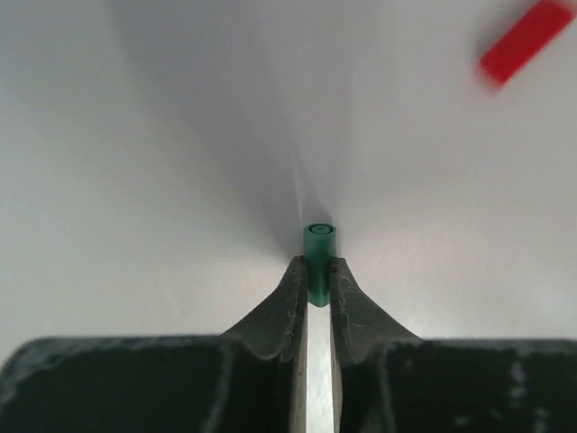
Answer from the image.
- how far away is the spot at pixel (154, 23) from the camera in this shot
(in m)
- About 0.115 metres.
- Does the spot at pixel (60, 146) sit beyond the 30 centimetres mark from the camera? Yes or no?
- No.
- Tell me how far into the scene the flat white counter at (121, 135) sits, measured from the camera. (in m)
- About 0.128 metres.
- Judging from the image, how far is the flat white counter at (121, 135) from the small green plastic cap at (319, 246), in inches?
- About 2.9 inches.
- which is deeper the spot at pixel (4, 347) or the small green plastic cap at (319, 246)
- The spot at pixel (4, 347).
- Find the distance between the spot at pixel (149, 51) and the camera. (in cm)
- About 11.8 centimetres.
